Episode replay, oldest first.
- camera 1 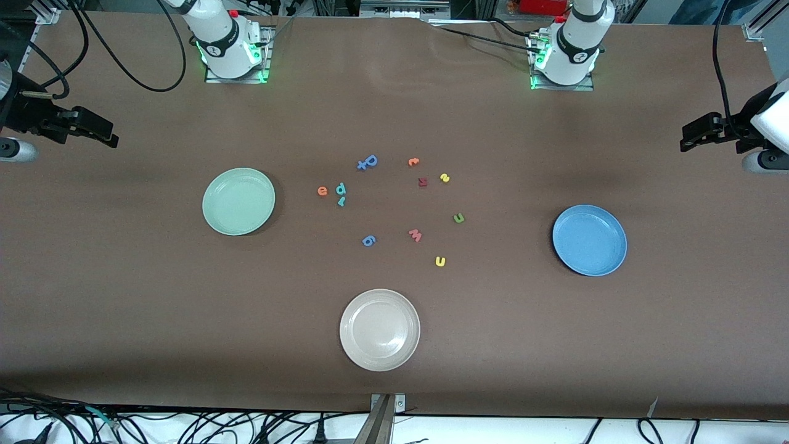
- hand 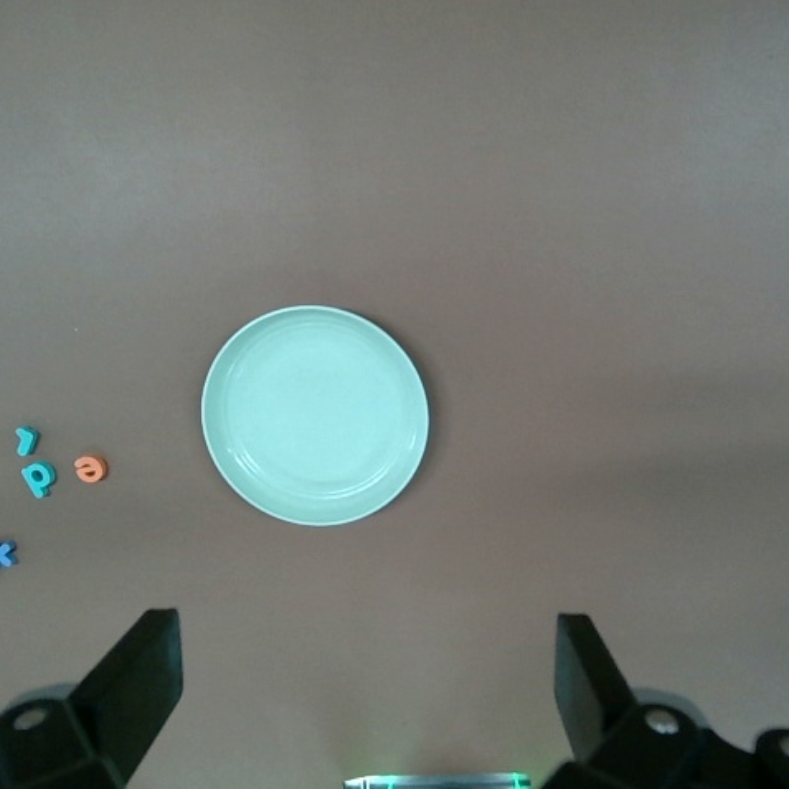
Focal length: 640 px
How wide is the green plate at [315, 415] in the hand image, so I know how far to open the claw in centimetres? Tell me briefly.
Roughly 20.0 centimeters.

